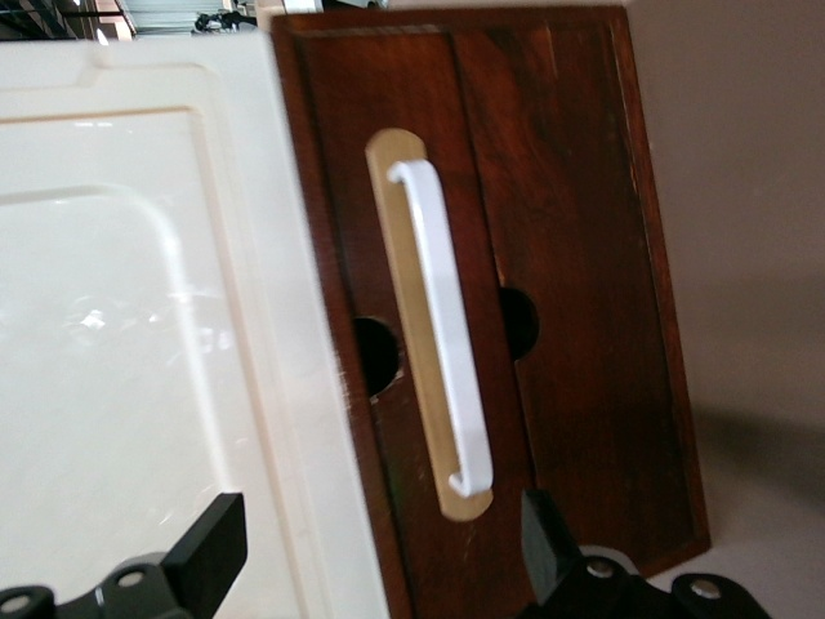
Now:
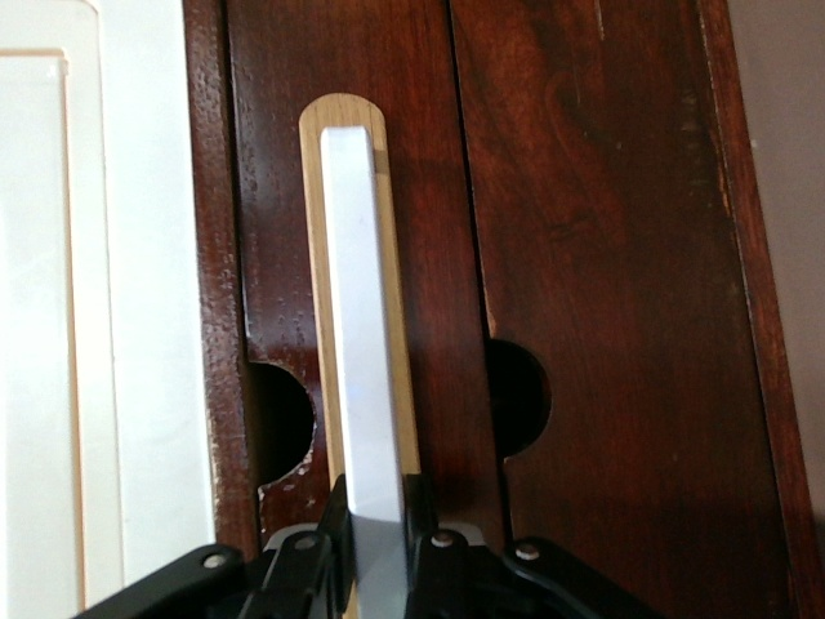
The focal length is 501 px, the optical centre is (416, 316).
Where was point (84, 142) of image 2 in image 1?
[220, 175]
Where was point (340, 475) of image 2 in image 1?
[428, 380]
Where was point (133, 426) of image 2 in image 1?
[286, 367]
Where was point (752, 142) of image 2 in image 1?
[649, 144]
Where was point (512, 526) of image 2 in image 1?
[522, 401]
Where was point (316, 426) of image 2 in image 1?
[402, 354]
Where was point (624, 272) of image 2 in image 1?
[577, 237]
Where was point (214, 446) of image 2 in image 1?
[343, 373]
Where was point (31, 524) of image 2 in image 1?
[231, 436]
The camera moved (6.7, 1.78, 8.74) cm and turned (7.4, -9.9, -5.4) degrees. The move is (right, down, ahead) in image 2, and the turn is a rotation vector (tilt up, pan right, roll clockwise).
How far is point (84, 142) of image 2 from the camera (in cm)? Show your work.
In image 1: (220, 175)
Lens distortion: small
With the camera's turn undone = (220, 175) rotated by (-7.4, 9.9, 5.4) degrees = (328, 235)
Shift in x = 328 − 84 = 244 px
Pixels from centre = 328 − 416 = -88 px
Depth = (focal length × move right − pixels from centre × move ahead) / shift = (501 × 6.7 − (-88) × 8.74) / 244 = (3356.7 − (-769.12)) / 244 = 4125.82 / 244 = 16.9 cm
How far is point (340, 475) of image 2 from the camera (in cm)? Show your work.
In image 1: (428, 380)
Lens distortion: small
With the camera's turn undone = (428, 380) rotated by (-7.4, 9.9, 5.4) degrees = (508, 454)
Shift in x = 508 − 340 = 168 px
Pixels from centre = 508 − 416 = 92 px
Depth = (focal length × move right − pixels from centre × move ahead) / shift = (501 × 6.7 − 92 × 8.74) / 168 = (3356.7 − 804.08) / 168 = 2552.62 / 168 = 15.2 cm
